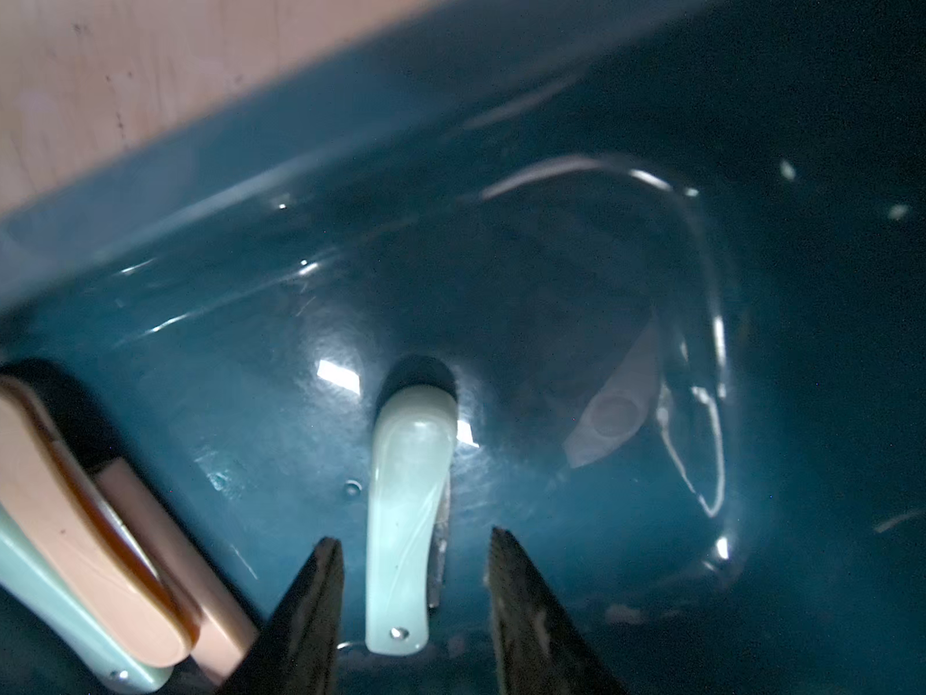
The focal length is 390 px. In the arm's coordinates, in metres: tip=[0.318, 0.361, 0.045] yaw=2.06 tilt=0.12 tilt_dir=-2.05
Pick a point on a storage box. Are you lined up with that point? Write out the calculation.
Storage box: pixel (293, 198)
Going straight down, the gripper lands at: (424, 520)
Error right in the picture ≈ -0.032 m
Error up in the picture ≈ 0.078 m
Picture right, in the arm's axes = (cos(yaw), sin(yaw)) = (cos(2.06), sin(2.06)) = (-0.470, 0.883)
Picture up, in the arm's axes = (-sin(yaw), cos(yaw)) = (-0.883, -0.470)
Move = error right × picture right + error up × picture up = -0.032 × (-0.470, 0.883) + 0.078 × (-0.883, -0.470) = (-0.054, -0.065) m
Goal = tip + move = (0.318, 0.361) + (-0.054, -0.065) = (0.264, 0.296) m
Length of the move = √((-0.054)² + (-0.065)²) = 0.085 m
Lined up (within 0.02 m)? 0.085 ≥ 0.02, so no
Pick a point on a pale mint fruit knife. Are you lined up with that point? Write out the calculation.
Pale mint fruit knife: pixel (407, 516)
Going straight down, the gripper lands at: (424, 520)
Error right in the picture ≈ -0.004 m
Error up in the picture ≈ 0.001 m
Picture right, in the arm's axes = (cos(yaw), sin(yaw)) = (cos(2.06), sin(2.06)) = (-0.470, 0.883)
Picture up, in the arm's axes = (-sin(yaw), cos(yaw)) = (-0.883, -0.470)
Move = error right × picture right + error up × picture up = -0.004 × (-0.470, 0.883) + 0.001 × (-0.883, -0.470) = (0.001, -0.004) m
Goal = tip + move = (0.318, 0.361) + (0.001, -0.004) = (0.319, 0.357) m
Length of the move = √(0.001² + (-0.004)²) = 0.004 m
Lined up (within 0.02 m)? 0.004 < 0.02, so yes
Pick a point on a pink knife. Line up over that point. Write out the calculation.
Pink knife: pixel (70, 530)
Going straight down, the gripper lands at: (424, 520)
Error right in the picture ≈ -0.096 m
Error up in the picture ≈ -0.002 m
Picture right, in the arm's axes = (cos(yaw), sin(yaw)) = (cos(2.06), sin(2.06)) = (-0.470, 0.883)
Picture up, in the arm's axes = (-sin(yaw), cos(yaw)) = (-0.883, -0.470)
Move = error right × picture right + error up × picture up = -0.096 × (-0.470, 0.883) + (-0.002) × (-0.883, -0.470) = (0.047, -0.084) m
Goal = tip + move = (0.318, 0.361) + (0.047, -0.084) = (0.365, 0.277) m
Length of the move = √(0.047² + (-0.084)²) = 0.096 m
Lined up to begin with (within 0.02 m)? 0.096 ≥ 0.02, so no
